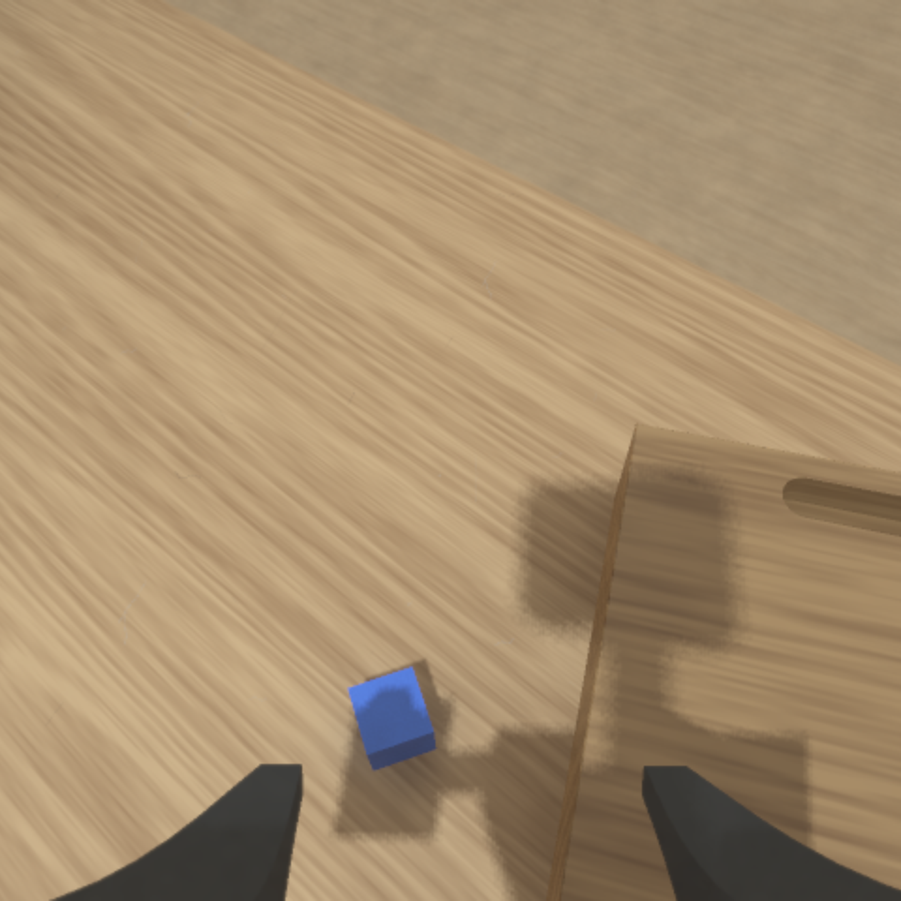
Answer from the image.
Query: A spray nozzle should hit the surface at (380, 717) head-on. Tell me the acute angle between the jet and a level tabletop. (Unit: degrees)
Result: 90°
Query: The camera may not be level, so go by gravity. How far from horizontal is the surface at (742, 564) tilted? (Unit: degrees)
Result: 0°
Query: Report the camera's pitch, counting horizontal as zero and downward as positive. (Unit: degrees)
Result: 57°
